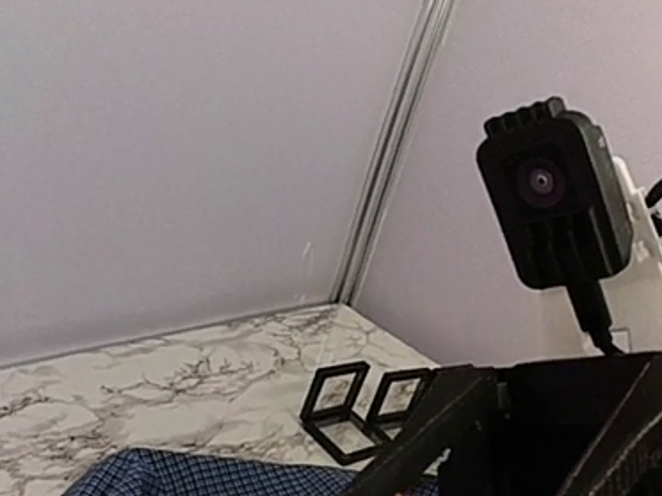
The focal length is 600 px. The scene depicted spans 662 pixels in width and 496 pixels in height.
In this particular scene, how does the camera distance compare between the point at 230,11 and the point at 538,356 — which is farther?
the point at 538,356

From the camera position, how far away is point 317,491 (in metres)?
0.512

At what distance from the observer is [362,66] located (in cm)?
84.6

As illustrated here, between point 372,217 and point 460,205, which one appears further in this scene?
point 372,217

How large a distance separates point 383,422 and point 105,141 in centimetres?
43.9

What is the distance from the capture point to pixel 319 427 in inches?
24.86

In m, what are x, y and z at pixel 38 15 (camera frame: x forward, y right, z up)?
(0.500, -0.278, 0.226)

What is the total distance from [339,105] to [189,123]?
24.5 cm

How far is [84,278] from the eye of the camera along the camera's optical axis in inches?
25.74

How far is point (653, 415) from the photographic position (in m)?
0.114

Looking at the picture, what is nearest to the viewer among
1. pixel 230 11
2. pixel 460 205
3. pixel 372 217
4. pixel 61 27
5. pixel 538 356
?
pixel 61 27

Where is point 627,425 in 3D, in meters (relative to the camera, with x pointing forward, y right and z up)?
(0.113, 0.063, -0.037)

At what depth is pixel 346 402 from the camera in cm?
66.3

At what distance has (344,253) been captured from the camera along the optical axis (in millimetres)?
989

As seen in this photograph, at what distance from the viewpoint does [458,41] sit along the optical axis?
86.9cm

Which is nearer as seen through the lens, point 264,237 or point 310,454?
point 310,454

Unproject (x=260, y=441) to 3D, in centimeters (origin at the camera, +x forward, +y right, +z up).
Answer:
(58.5, -7.4, -19.5)

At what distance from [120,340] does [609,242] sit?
66.6cm

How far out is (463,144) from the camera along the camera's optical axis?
87.1cm

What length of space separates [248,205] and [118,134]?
0.227 m

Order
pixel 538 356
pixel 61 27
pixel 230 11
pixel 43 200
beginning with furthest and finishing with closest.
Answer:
pixel 538 356 > pixel 230 11 > pixel 43 200 > pixel 61 27

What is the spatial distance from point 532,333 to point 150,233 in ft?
1.730

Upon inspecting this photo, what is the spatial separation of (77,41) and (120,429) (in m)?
0.381
